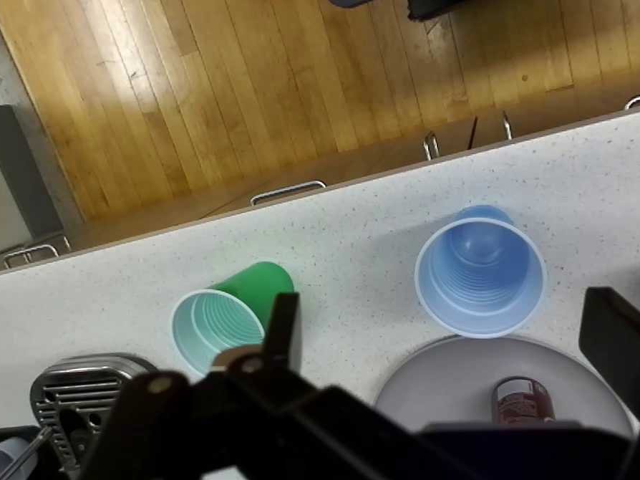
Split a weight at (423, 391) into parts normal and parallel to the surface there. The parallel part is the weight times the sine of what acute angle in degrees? 4
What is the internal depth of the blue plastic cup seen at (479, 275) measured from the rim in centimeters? 11.8
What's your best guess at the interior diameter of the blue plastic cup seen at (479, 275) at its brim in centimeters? 8.3
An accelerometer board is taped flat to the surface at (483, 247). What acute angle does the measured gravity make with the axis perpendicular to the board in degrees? 5
